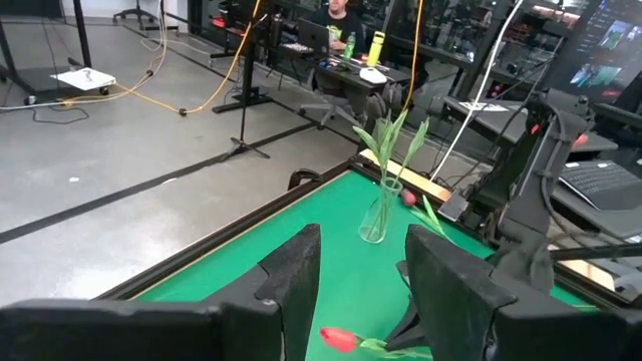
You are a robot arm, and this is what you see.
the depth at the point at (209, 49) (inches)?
174 inches

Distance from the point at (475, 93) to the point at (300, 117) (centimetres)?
223 centimetres

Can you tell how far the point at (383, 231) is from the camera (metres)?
0.72 metres

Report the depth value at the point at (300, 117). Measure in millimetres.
3308 millimetres

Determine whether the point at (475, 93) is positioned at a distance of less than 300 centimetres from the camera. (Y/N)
Y

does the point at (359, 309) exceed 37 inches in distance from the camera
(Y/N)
N

